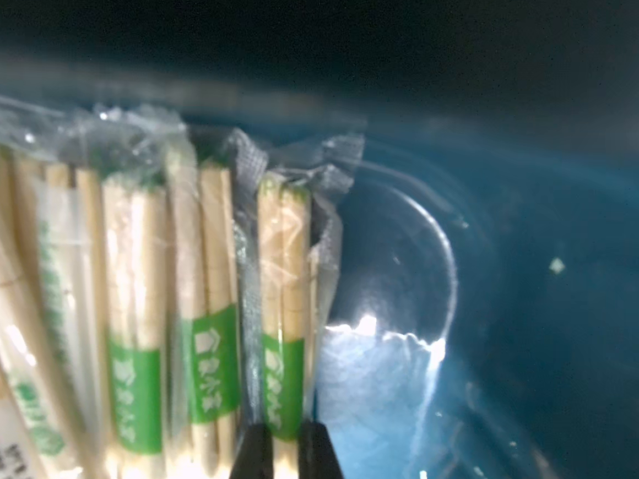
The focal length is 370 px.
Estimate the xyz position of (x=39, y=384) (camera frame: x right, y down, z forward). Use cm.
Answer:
(-5.6, 2.7, 7.0)

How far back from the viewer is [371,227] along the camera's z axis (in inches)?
3.31

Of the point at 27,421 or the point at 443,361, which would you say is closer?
the point at 27,421

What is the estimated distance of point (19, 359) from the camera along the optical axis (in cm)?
6.8

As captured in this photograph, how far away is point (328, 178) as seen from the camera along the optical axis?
7.8 cm

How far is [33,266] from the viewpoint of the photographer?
0.220ft

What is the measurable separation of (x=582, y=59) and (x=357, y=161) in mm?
48

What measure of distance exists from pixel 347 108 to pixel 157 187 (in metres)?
0.040

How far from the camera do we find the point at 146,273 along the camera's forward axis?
0.228ft

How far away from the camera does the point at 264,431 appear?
3.50 inches

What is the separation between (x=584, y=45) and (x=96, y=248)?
10.2 cm

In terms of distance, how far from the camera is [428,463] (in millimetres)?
109

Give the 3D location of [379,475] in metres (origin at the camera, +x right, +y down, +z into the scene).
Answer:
(0.016, 0.063, 0.110)

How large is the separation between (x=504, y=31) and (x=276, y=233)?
0.057 meters

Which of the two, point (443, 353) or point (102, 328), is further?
point (443, 353)

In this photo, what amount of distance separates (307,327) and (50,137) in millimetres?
60

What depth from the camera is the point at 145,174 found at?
0.066 meters

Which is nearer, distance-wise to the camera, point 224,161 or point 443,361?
point 224,161

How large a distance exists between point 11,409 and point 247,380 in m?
0.049

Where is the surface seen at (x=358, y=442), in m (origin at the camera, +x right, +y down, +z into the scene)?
(0.010, 0.052, 0.103)

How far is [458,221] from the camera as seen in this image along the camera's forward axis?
8.7 cm
